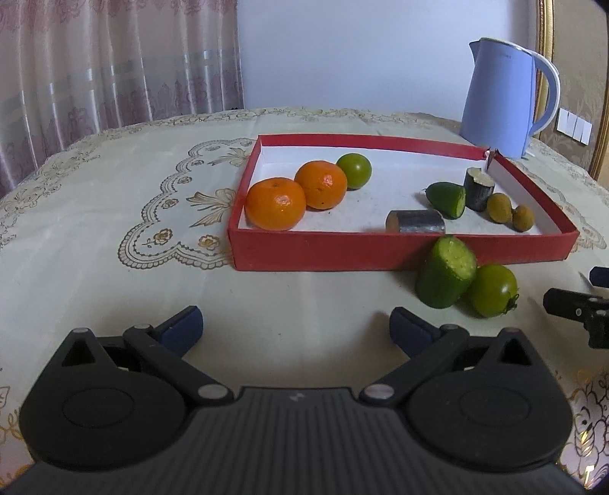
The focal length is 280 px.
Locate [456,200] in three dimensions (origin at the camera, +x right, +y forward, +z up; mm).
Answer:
(140, 221, 36)

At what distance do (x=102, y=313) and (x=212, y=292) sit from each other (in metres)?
0.079

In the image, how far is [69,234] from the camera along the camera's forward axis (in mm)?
217

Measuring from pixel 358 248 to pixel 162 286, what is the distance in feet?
0.424

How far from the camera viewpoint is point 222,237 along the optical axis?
0.706 feet

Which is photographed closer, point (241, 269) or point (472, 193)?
point (241, 269)

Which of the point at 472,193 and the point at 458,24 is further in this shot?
the point at 458,24

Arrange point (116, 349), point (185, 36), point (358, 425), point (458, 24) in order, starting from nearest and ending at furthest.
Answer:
point (358, 425), point (116, 349), point (458, 24), point (185, 36)

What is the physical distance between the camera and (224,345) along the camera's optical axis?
141 mm

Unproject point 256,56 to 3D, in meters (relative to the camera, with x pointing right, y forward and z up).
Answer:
(-0.178, 1.060, 0.822)

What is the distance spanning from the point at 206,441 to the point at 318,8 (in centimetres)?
126.8

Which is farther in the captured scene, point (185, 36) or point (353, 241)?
point (185, 36)

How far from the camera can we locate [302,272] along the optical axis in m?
0.185

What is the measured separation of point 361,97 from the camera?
3.417 feet

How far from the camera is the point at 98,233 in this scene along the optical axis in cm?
21.9

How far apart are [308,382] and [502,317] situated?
0.441 ft

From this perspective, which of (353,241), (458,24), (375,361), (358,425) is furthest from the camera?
(458,24)

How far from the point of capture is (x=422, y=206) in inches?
9.84

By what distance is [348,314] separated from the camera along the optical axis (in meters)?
0.158

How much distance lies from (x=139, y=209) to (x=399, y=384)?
26.9 centimetres

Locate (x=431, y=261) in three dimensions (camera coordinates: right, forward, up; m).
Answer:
(0.079, 0.154, -0.012)

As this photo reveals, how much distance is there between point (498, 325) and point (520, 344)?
0.095 meters

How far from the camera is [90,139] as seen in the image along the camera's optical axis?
1.607ft
